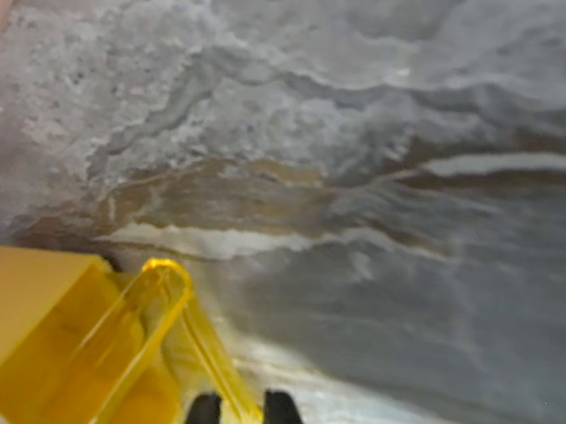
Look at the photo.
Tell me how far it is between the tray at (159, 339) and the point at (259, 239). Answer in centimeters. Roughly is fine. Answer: The 3D distance between the tray at (159, 339) and the point at (259, 239) comes to 4 centimeters.
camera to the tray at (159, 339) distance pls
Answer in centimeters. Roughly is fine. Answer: The distance between the lens and the tray at (159, 339) is 12 centimeters.
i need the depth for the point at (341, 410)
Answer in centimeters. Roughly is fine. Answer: In this image, the depth of the point at (341, 410) is roughly 11 centimeters.
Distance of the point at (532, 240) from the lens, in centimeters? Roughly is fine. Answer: From the lens, the point at (532, 240) is about 7 centimeters away.
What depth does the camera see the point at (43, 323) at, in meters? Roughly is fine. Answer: Along the camera's viewing axis, the point at (43, 323) is 0.11 meters out.
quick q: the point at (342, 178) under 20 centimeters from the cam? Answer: Yes
